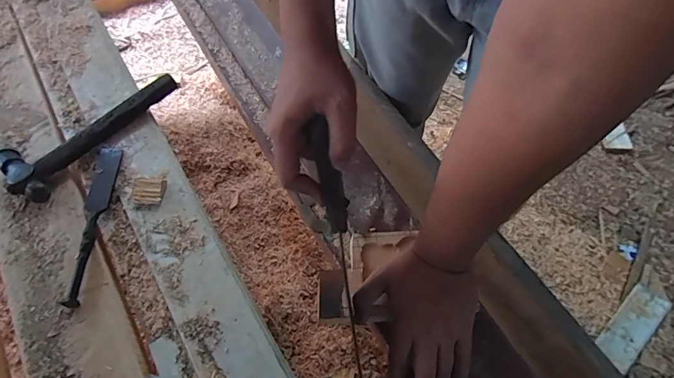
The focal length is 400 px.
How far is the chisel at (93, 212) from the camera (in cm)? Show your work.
Edge pixels: (113, 147), (65, 306)
Actual size: about 22.4 cm
Size in pixels = sqrt((113 - 65)^2 + (306 - 147)^2) = 166 px
Depth = focal length * actual size / size in pixels = 400 * 22.4 / 166 = 54.0 cm
